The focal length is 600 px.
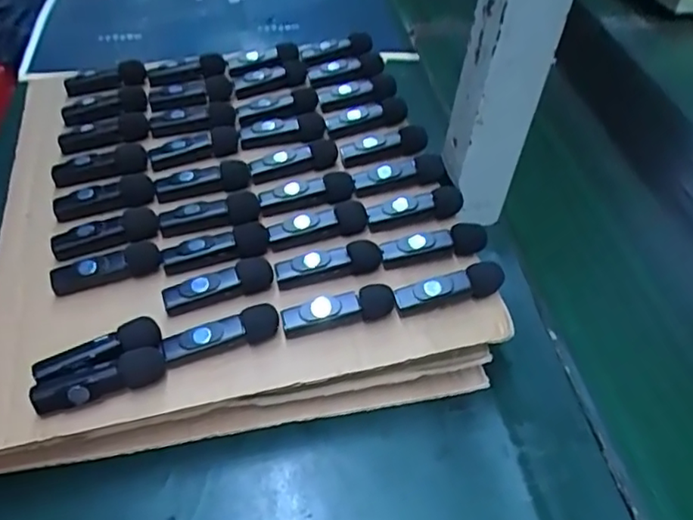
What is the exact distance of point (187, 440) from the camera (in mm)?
344

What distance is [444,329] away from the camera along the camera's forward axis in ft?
1.127

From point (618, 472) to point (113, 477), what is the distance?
0.947ft

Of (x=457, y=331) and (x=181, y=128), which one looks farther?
(x=181, y=128)

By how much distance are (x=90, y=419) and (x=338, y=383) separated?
13.2cm

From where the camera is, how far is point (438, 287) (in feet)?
1.123

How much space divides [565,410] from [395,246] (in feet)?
0.475

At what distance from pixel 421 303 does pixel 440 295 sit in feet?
0.040

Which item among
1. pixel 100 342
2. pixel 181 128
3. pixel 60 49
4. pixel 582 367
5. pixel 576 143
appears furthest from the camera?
pixel 60 49

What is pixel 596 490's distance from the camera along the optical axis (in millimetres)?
335

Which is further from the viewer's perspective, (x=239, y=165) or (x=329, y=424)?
(x=239, y=165)

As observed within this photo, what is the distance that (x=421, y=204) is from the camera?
15.14 inches

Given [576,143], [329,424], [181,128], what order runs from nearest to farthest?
[329,424]
[181,128]
[576,143]

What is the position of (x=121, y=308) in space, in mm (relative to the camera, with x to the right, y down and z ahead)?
(-130, 28, 344)

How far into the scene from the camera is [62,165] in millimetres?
422

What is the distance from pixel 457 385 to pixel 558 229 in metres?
0.162

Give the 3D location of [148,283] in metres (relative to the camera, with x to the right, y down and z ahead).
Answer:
(-0.121, 0.015, 0.366)

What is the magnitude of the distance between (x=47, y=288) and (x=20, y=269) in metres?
0.040

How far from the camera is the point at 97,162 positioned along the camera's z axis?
0.426 metres

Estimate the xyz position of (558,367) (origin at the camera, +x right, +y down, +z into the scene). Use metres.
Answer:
(0.138, 0.070, 0.389)

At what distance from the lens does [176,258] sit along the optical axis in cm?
36.4

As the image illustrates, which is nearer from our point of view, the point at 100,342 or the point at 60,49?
the point at 100,342

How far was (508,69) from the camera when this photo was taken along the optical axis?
34.9 cm
